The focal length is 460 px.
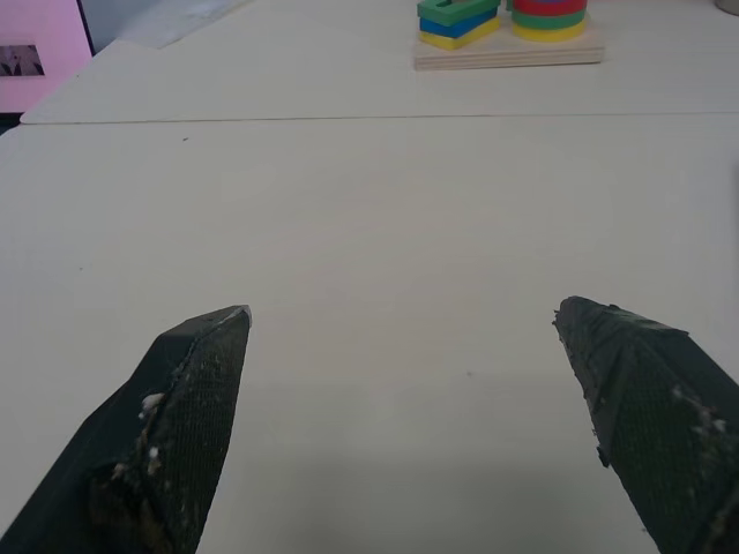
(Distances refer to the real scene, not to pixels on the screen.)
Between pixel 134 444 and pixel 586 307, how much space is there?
0.085 m

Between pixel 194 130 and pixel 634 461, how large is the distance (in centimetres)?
33.9

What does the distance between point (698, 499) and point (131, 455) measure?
76mm

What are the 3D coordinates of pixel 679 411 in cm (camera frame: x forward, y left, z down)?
(6.5, -4.5, 1.9)

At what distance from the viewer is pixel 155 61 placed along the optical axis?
1.469 feet

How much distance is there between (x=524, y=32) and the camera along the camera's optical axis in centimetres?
37.0

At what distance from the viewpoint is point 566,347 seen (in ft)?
0.333

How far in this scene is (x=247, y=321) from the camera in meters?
0.101

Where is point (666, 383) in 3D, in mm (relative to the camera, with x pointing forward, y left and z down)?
(68, -45, 16)

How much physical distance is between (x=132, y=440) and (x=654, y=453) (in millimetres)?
76

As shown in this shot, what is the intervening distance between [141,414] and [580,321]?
0.083 metres

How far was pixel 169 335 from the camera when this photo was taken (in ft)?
0.259

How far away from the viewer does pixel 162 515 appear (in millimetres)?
61

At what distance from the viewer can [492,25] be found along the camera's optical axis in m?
0.383

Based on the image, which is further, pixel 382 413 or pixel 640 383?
pixel 382 413

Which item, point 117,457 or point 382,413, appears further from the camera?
point 382,413

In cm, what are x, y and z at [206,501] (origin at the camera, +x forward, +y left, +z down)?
(7.2, 2.6, 3.6)

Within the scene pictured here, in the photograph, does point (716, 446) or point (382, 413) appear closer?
point (716, 446)

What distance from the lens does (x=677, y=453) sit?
0.213 ft

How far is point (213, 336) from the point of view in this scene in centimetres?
8.1
